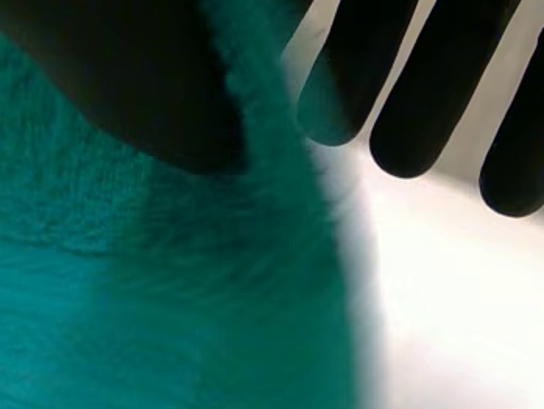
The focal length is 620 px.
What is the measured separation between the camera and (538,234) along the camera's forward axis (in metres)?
0.511

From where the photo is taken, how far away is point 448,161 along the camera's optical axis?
24.25 inches

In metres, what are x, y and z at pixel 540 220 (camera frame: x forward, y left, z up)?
(0.549, -0.248, -0.015)

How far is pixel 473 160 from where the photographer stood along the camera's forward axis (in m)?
0.601

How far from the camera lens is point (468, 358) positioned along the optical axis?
12.36 inches

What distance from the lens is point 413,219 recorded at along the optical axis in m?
0.484

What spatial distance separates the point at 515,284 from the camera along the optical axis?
16.02 inches

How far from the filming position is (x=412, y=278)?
385mm

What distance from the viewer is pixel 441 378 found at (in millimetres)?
293

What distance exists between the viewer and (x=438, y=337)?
1.072 ft

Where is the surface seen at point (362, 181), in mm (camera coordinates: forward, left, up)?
(545, -81, 20)
